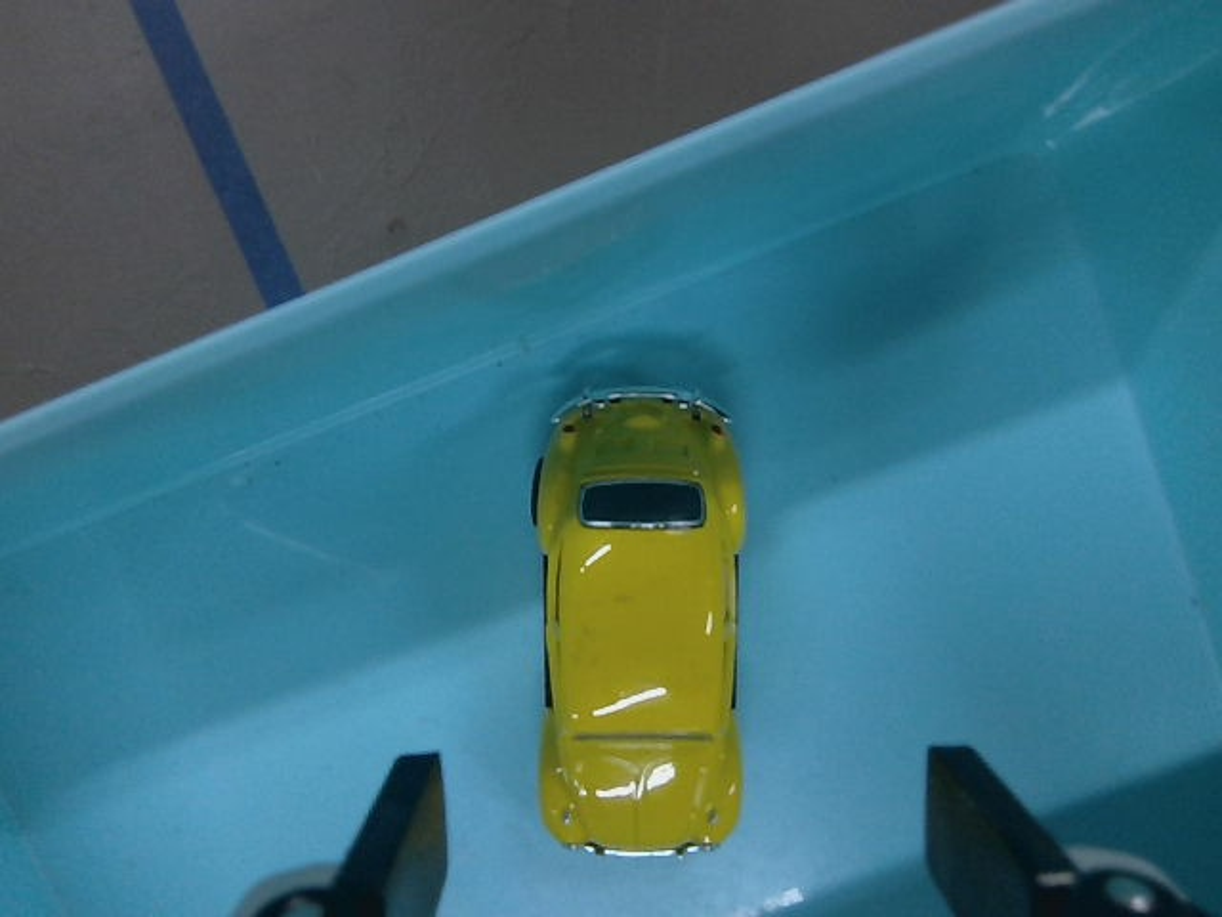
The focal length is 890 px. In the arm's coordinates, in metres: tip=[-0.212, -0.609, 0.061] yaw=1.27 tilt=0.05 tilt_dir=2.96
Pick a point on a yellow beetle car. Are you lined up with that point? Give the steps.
Yellow beetle car: pixel (638, 507)
Spot straight below the gripper: (672, 728)
Offset right in the image ≈ -0.006 m
Offset up in the image ≈ 0.046 m
Image right, in the arm's axes = (cos(yaw), sin(yaw)) = (cos(1.27), sin(1.27)) = (0.296, 0.955)
Image up, in the arm's axes = (-sin(yaw), cos(yaw)) = (-0.955, 0.296)
Move = offset right × image right + offset up × image up = -0.006 × (0.296, 0.955) + 0.046 × (-0.955, 0.296) = (-0.046, 0.008) m
Goal = tip + move = (-0.212, -0.609) + (-0.046, 0.008) = (-0.258, -0.601) m
Distance to move = √((-0.046)² + 0.008²) = 0.047 m
Lined up (within 0.02 m)? 0.047 ≥ 0.02, so no
